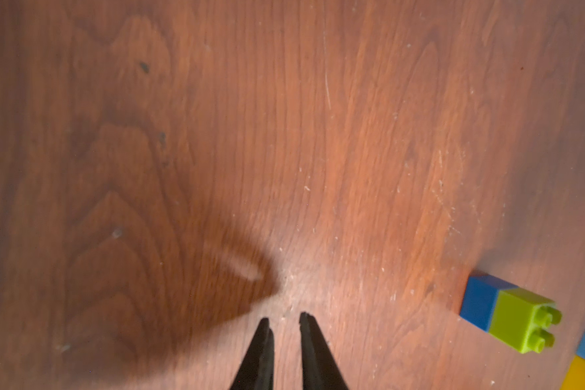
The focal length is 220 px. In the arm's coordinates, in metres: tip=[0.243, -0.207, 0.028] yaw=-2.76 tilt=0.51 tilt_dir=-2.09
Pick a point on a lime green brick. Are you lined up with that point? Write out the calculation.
Lime green brick: at (526, 313)
Going straight down, the gripper lands at: (279, 300)
Offset right in the picture ~ 0.159 m
Offset up in the picture ~ -0.031 m
Picture right, in the arm's axes = (cos(yaw), sin(yaw)) = (cos(-2.76), sin(-2.76)) = (-0.928, -0.372)
Picture up, in the arm's axes = (-sin(yaw), cos(yaw)) = (0.372, -0.928)
Move = offset right * picture right + offset up * picture up = 0.159 * (-0.928, -0.372) + (-0.031) * (0.372, -0.928) = (-0.159, -0.030) m
New position = tip + move = (0.243, -0.207) + (-0.159, -0.030) = (0.084, -0.237) m
Distance to move = sqrt((-0.159)**2 + (-0.030)**2) = 0.162 m
Lined up (within 0.02 m)? 0.162 >= 0.02, so no
